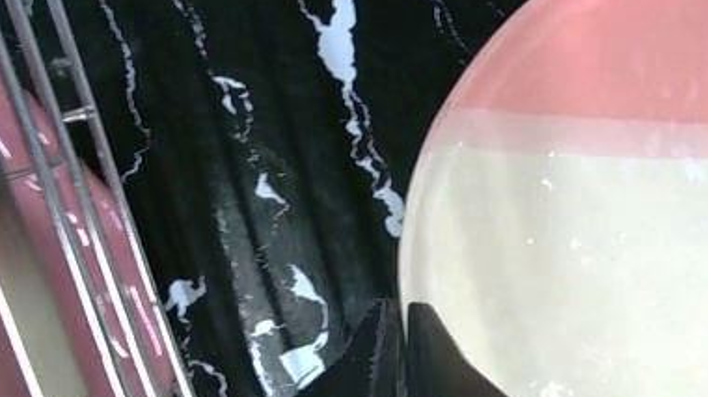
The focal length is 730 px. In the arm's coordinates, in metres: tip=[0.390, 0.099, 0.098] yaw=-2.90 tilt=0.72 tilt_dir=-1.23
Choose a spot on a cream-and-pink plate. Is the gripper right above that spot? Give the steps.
Cream-and-pink plate: at (703, 205)
Going straight down, the gripper lands at: (426, 247)
Error right in the image ≈ 0.084 m
Error up in the image ≈ 0.013 m
Image right, in the arm's axes = (cos(yaw), sin(yaw)) = (cos(-2.90), sin(-2.90)) = (-0.971, -0.239)
Image up, in the arm's axes = (-sin(yaw), cos(yaw)) = (0.239, -0.971)
Move = error right × image right + error up × image up = 0.084 × (-0.971, -0.239) + 0.013 × (0.239, -0.971) = (-0.078, -0.033) m
Target = tip + move = (0.390, 0.099) + (-0.078, -0.033) = (0.312, 0.066) m
Length of the move = √((-0.078)² + (-0.033)²) = 0.085 m
Lined up (within 0.02 m)? 0.085 ≥ 0.02, so no
